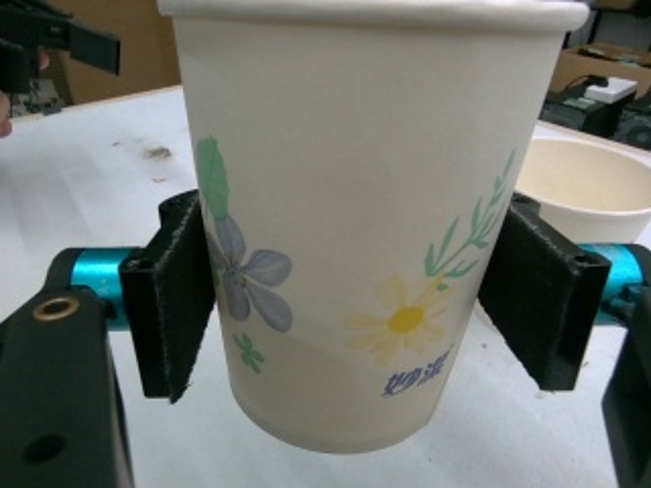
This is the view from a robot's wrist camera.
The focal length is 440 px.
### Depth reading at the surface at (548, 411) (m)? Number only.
0.19

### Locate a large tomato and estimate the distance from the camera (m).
Large tomato not visible.

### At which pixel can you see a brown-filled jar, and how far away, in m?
Not in frame.

